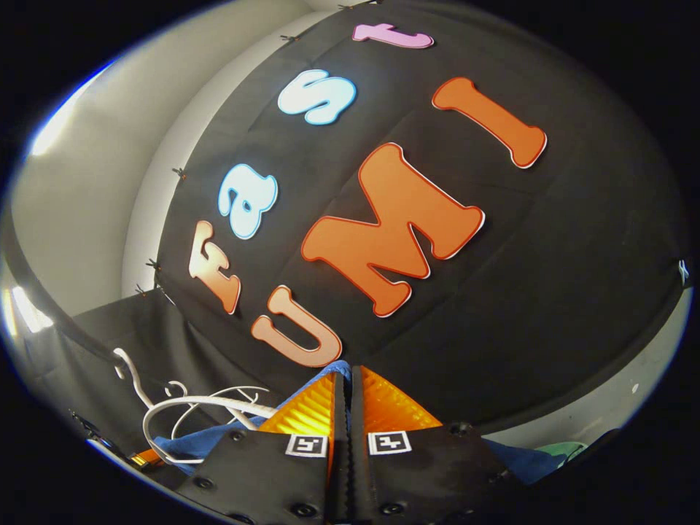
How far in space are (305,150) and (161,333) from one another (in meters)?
0.94

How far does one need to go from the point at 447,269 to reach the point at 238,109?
915 mm

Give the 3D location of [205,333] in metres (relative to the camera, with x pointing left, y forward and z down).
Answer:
(0.609, 0.807, 0.337)

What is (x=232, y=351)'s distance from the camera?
792mm

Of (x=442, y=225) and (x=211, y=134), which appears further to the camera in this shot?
(x=211, y=134)

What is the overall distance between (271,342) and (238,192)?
568 millimetres

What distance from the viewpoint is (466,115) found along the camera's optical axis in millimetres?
384

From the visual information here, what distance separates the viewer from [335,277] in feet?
1.95

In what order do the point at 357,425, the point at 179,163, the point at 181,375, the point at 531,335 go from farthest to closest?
the point at 179,163 > the point at 181,375 > the point at 531,335 > the point at 357,425

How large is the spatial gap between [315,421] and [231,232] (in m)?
0.75

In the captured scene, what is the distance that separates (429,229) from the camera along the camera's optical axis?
1.606 feet

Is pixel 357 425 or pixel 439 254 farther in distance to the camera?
pixel 439 254

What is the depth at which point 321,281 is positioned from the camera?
61.2cm

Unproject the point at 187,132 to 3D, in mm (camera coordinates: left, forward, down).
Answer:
(788, 759, -734)

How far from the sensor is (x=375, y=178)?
50.6 centimetres

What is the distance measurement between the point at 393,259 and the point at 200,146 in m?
0.92

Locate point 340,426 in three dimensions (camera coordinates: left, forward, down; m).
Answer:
(0.003, 0.073, 0.075)

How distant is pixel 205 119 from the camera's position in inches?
27.72

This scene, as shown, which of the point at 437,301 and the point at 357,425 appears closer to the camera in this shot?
the point at 357,425

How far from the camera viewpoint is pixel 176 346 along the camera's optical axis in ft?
2.23

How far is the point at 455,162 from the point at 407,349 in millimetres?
539

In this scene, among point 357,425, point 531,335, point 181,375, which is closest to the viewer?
point 357,425

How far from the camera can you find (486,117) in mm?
362
